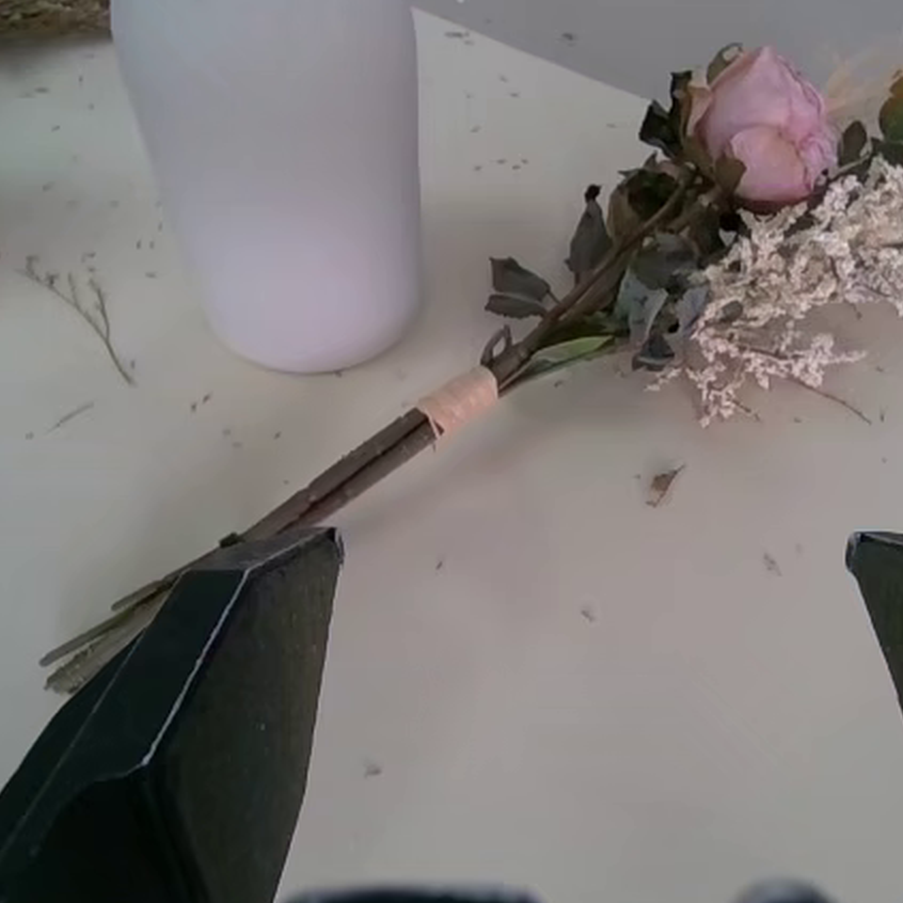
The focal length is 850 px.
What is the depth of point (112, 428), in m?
0.255
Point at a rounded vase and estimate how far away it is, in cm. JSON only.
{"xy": [270, 152], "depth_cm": 21.1}
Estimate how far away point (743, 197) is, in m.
0.240
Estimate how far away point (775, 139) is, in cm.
22.7
